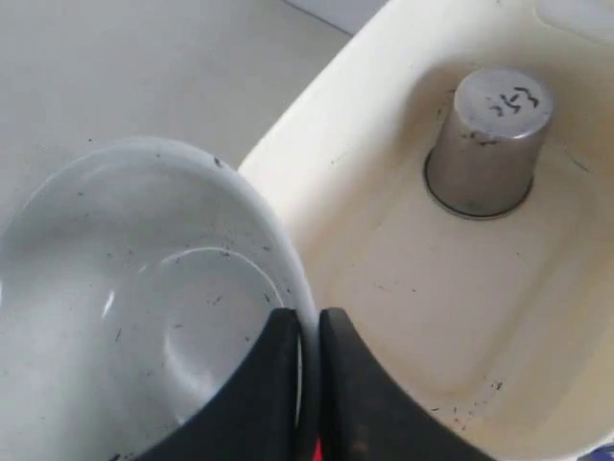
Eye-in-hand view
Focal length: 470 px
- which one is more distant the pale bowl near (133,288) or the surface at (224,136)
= surface at (224,136)
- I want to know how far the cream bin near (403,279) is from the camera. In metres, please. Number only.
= 0.325
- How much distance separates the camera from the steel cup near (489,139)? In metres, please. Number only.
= 0.282
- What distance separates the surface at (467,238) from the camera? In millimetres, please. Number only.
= 332
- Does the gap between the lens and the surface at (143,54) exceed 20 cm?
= Yep
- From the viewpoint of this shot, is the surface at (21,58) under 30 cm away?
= Nope
